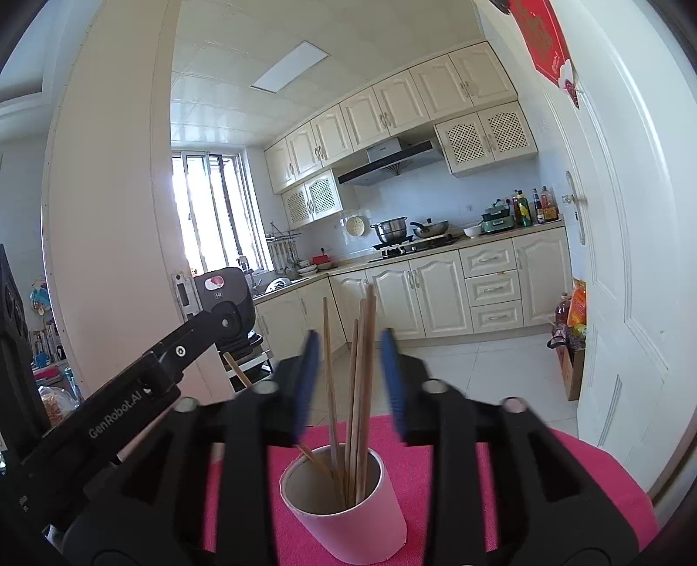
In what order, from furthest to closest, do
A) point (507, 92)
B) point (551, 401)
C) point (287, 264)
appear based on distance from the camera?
point (287, 264) > point (507, 92) > point (551, 401)

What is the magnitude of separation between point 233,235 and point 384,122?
1.815 m

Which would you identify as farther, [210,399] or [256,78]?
[256,78]

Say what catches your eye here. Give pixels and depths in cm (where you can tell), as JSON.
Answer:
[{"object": "chopsticks", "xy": [364, 383], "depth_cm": 19.4}, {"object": "pink cloth", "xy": [606, 485]}]

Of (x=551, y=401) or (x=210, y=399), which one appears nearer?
(x=210, y=399)

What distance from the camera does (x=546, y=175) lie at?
153.4 cm

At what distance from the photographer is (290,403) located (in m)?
0.072

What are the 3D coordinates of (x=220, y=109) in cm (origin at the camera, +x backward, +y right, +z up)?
(-176.4, -108.8, 133.2)

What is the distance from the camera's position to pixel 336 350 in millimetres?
2450

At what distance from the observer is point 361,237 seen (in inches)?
111.52

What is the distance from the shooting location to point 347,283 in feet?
8.000

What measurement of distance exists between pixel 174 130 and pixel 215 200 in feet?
2.866

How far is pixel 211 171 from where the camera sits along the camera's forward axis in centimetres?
242.9

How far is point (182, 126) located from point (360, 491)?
2593mm

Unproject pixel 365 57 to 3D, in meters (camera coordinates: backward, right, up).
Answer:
(-1.603, 0.111, 1.632)

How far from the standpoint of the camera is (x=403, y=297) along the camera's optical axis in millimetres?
2168

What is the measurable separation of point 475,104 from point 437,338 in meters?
1.908

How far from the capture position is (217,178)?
98.04 inches
